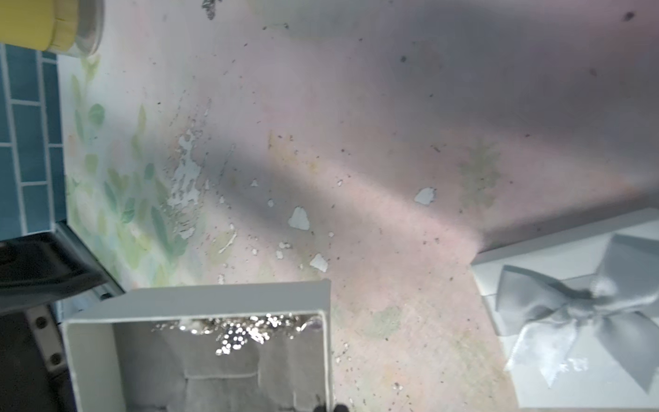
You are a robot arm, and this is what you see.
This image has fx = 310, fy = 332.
Comparing the surface at <438, 293> with the grey padding @ <220, 410>, the nearer to the camera is the grey padding @ <220, 410>.
Measured point to point, the grey padding @ <220, 410> and the bow-topped lid @ <600, 316> are 161 millimetres apart.
From the viewpoint of this photo, the bow-topped lid @ <600, 316> is 132 millimetres away.
Seen from the camera, of the surface at <480, 168> and the surface at <545, 285> the further one is the surface at <480, 168>.
A straight line from the surface at <604, 370> to the surface at <483, 402> would be 71 millimetres long.
The distance between the lens and the surface at <604, 370> is 135 millimetres.
